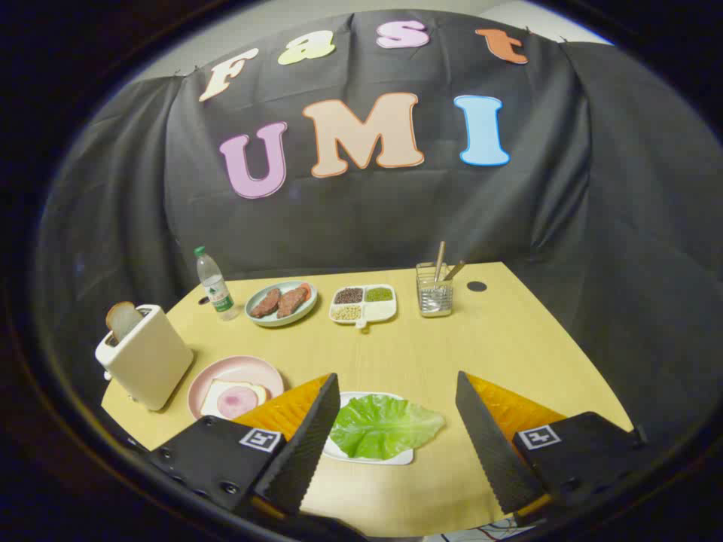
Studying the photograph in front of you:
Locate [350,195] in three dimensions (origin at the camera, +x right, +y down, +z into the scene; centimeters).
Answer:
(-4.2, -28.0, 76.9)

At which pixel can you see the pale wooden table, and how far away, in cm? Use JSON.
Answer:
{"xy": [518, 339], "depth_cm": 41.3}

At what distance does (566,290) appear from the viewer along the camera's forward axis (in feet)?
2.25

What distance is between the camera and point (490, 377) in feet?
1.13

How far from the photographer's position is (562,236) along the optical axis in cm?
65.0

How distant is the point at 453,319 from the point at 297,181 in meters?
0.68

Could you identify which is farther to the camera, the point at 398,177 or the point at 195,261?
the point at 195,261

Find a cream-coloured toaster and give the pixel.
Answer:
(146, 358)

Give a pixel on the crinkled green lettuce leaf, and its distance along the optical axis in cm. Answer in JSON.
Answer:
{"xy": [384, 426], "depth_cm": 28.5}

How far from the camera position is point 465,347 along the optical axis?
42.9cm

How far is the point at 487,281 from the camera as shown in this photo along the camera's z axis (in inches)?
25.79

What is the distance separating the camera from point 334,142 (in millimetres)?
687

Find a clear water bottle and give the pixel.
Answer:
(214,284)

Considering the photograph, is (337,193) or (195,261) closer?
(337,193)

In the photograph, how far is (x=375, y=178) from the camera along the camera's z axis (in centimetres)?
73.1

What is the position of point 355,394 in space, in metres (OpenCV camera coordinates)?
(-0.018, 0.232, 0.360)

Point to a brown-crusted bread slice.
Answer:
(122,319)

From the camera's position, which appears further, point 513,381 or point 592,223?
point 592,223

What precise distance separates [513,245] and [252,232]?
952mm

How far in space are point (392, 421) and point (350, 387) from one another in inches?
4.39

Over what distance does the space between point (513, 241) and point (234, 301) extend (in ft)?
3.14

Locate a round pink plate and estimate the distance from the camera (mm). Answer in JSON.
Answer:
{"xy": [215, 370], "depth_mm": 409}

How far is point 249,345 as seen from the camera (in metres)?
0.52
